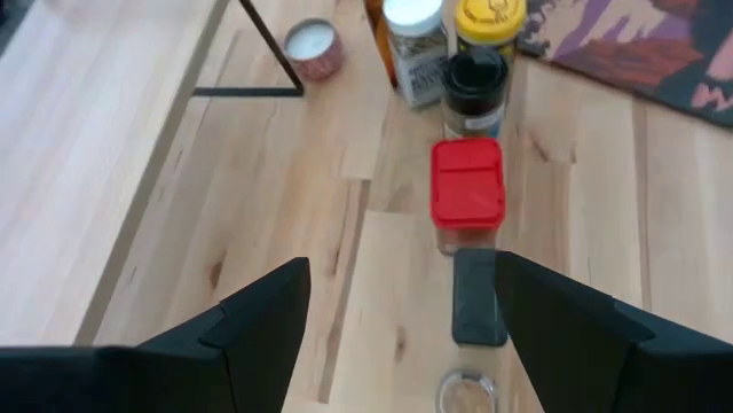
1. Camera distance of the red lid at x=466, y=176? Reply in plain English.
The distance between the lens and the red lid at x=466, y=176 is 248 mm.
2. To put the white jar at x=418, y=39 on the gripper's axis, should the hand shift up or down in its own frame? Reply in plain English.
For pointing at the white jar at x=418, y=39, the required vertical shift in the gripper frame is up.
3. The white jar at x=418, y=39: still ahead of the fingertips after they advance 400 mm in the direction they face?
Nope
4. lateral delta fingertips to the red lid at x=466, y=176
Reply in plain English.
In the left-right direction, the red lid at x=466, y=176 is displaced from the claw by 54 mm right.
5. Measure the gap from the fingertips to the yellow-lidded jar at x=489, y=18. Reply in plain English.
Measured from the fingertips, the yellow-lidded jar at x=489, y=18 is 226 mm away.
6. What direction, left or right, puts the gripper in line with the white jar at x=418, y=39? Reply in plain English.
Relative to my fingers, the white jar at x=418, y=39 is on my right.
